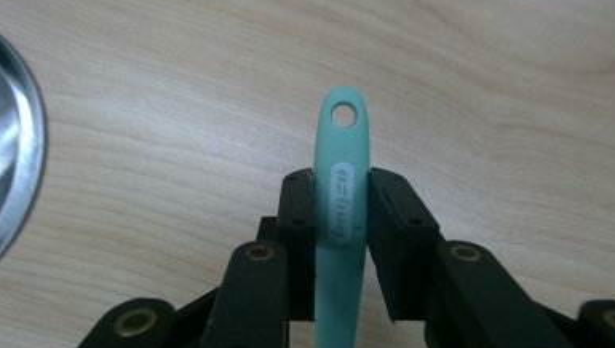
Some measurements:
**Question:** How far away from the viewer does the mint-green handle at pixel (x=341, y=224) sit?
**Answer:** It's 4.0 inches away.

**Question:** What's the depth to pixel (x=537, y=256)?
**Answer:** I'd say 5.8 inches.

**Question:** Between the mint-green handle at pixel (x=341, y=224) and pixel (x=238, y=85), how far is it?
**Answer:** roughly 3.6 inches

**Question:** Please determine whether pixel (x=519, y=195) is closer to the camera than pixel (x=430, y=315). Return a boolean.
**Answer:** False

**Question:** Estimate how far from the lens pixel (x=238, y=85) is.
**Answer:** It's about 6.3 inches away.

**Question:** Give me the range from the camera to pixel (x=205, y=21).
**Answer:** I'd estimate 6.5 inches.

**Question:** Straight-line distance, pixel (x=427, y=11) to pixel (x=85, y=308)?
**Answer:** I get 8.0 inches.

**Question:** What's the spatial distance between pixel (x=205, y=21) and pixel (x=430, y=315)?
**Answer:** Just about 6.2 inches.

